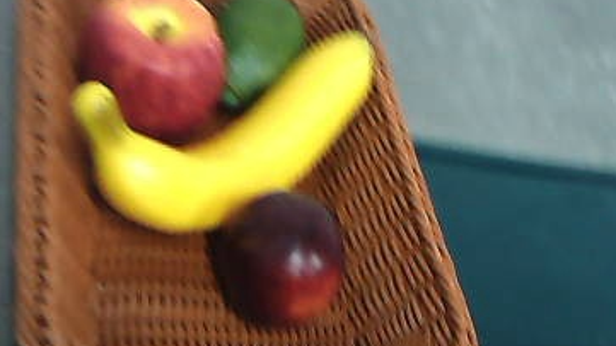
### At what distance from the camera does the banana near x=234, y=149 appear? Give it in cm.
Roughly 37.9 cm.

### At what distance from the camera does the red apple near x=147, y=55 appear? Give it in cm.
Roughly 35.7 cm.

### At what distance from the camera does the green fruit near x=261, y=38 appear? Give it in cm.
Roughly 41.6 cm.

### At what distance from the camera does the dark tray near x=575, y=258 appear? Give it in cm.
Roughly 52.5 cm.

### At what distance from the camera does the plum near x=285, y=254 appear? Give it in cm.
Roughly 34.0 cm.

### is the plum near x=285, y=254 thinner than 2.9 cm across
no

